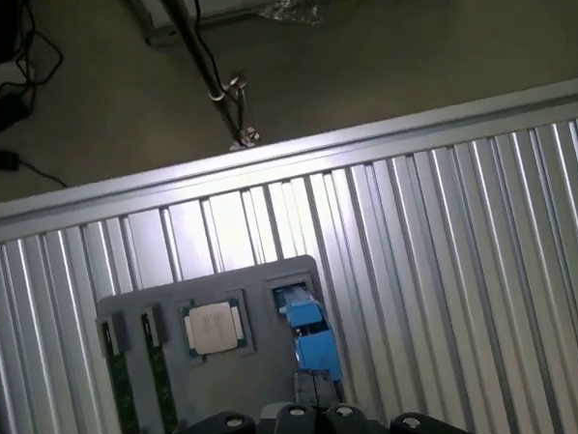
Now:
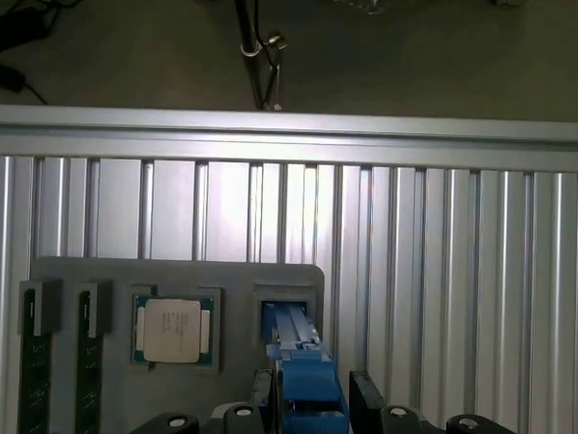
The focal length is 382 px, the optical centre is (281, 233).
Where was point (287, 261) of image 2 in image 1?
[285, 256]
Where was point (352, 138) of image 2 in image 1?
[310, 154]
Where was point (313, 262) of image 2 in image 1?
[305, 252]
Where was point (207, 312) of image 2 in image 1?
[235, 308]
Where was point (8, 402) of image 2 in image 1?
[103, 413]
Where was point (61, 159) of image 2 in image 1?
[99, 222]
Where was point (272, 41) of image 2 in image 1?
[232, 82]
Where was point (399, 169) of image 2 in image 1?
[352, 168]
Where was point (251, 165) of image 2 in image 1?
[241, 192]
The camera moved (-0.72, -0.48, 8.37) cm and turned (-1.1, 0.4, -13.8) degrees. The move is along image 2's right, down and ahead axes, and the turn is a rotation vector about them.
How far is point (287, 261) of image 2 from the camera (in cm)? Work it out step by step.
Match in image 1: (285, 256)
Lens distortion: small
Corrected for the turn = (285, 256) rotated by (1.1, -0.4, 13.8) degrees = (278, 249)
Disparity in y = 249 - 261 = -12 px
Pixels from centre = 249 - 233 = 16 px
Depth = (focal length * move down - pixels from centre * move ahead) / disparity = (382 * (-0.48) - 16 * 8.37) / (-12) = (-183.36 - 133.92) / (-12) = -317.28 / (-12) = 26.4 cm
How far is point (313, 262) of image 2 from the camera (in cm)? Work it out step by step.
Match in image 1: (305, 252)
Lens distortion: small
Corrected for the turn = (305, 252) rotated by (1.1, -0.4, 13.8) degrees = (298, 250)
Disparity in x = 298 - 313 = -15 px
Pixels from centre = 298 - 281 = 17 px
Depth = (focal length * move right - pixels from centre * move ahead) / disparity = (382 * (-0.72) - 17 * 8.37) / (-15) = (-275.04 - 142.29) / (-15) = -417.33 / (-15) = 27.8 cm
